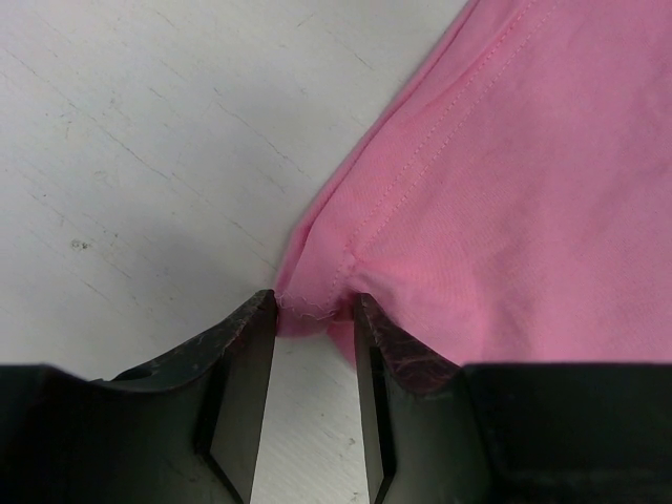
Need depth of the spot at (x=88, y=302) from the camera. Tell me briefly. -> 16.6 centimetres from the camera.
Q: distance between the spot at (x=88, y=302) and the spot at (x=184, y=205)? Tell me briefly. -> Straight line: 5.8 centimetres.
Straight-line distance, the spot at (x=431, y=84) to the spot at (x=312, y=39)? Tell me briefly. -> 4.4 centimetres or so.
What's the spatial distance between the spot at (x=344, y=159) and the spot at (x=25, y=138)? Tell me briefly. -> About 12.1 centimetres, straight-line.
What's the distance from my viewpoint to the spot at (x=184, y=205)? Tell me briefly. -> Approximately 15.7 centimetres.
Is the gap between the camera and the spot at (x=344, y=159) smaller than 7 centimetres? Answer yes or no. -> no
